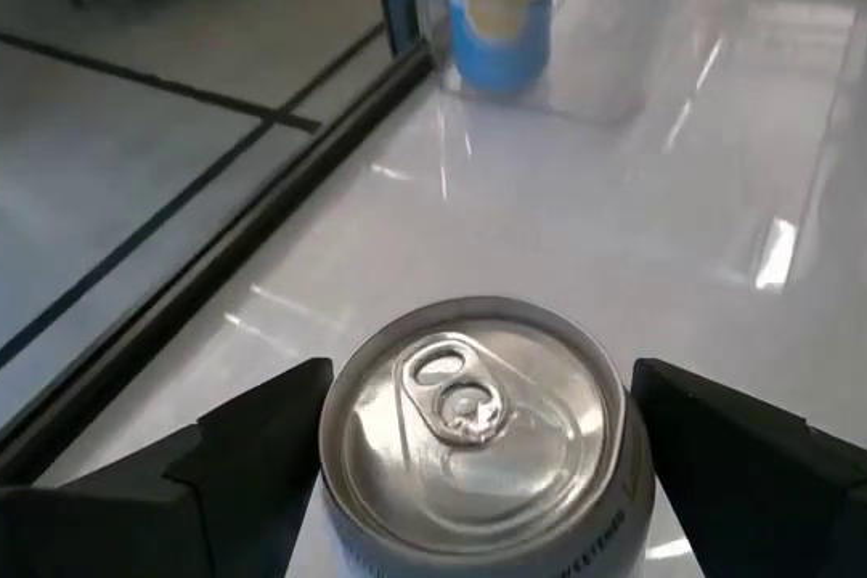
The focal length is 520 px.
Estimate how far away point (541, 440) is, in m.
0.082
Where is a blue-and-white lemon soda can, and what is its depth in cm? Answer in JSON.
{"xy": [498, 26], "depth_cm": 32.0}
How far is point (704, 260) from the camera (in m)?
0.235
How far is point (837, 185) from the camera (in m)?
0.248
